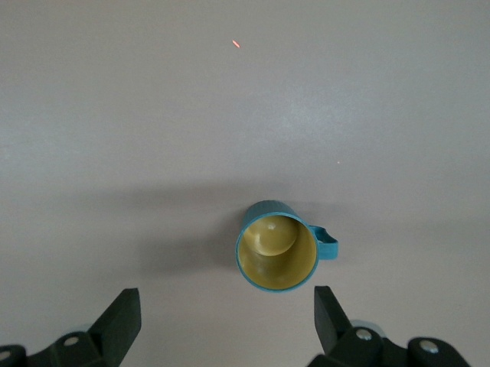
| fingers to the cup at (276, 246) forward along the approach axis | 211 mm. |
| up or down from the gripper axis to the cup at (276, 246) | Down. |
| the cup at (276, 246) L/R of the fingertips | Right. |
